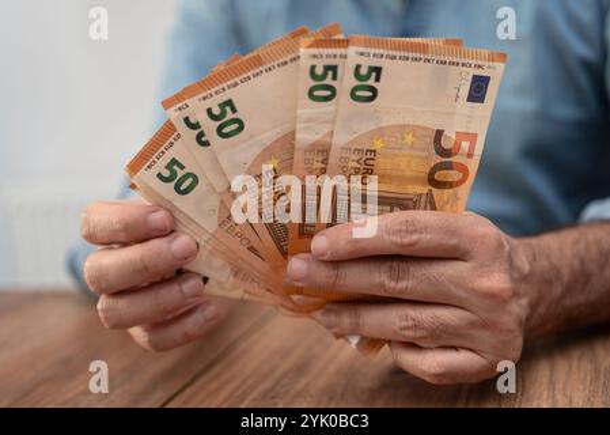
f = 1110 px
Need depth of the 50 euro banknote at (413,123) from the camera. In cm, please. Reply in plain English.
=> 49.7 cm or so.
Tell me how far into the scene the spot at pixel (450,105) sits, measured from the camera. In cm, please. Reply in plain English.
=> The camera is 49.6 cm from the spot at pixel (450,105).
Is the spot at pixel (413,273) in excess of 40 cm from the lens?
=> Yes
